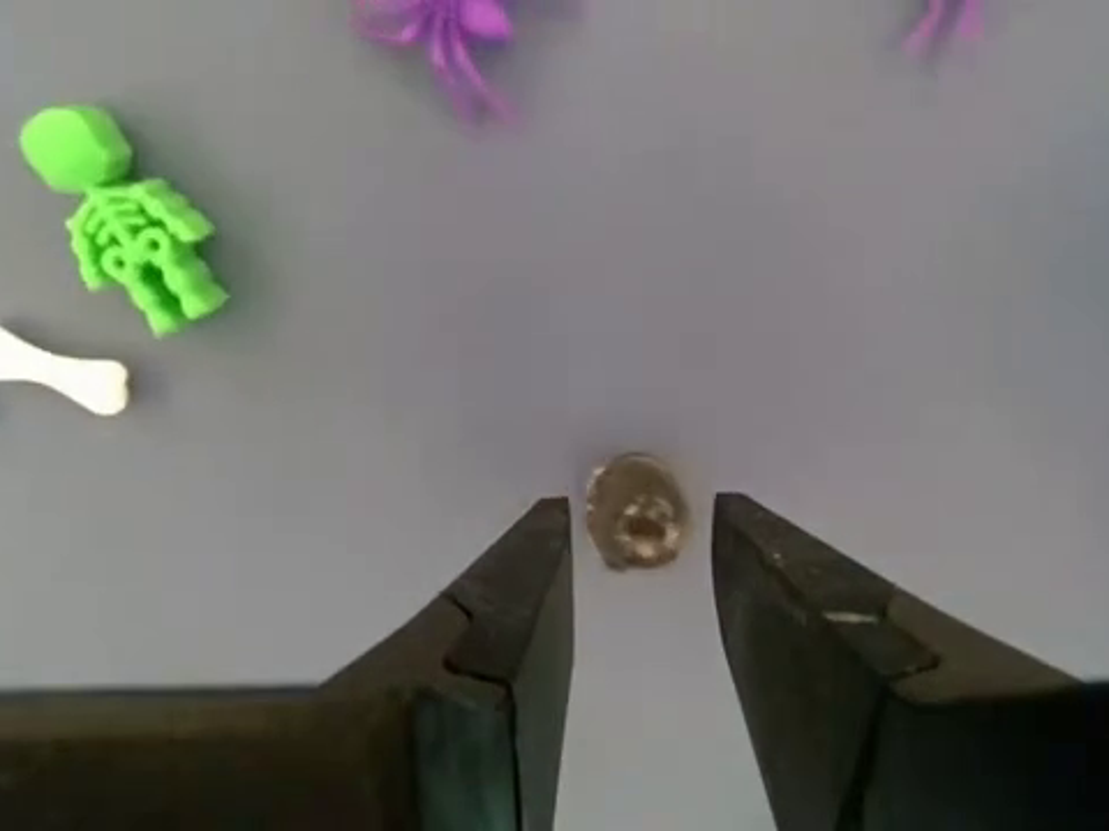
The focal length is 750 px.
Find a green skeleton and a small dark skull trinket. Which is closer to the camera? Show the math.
Green skeleton: at (123, 220), depth ~ 11.0 cm
Small dark skull trinket: at (636, 508), depth ~ 13.0 cm
Depths: 11.0 < 13.0
Answer: green skeleton
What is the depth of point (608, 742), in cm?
15.6
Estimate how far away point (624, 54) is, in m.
0.114
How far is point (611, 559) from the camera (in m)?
0.133
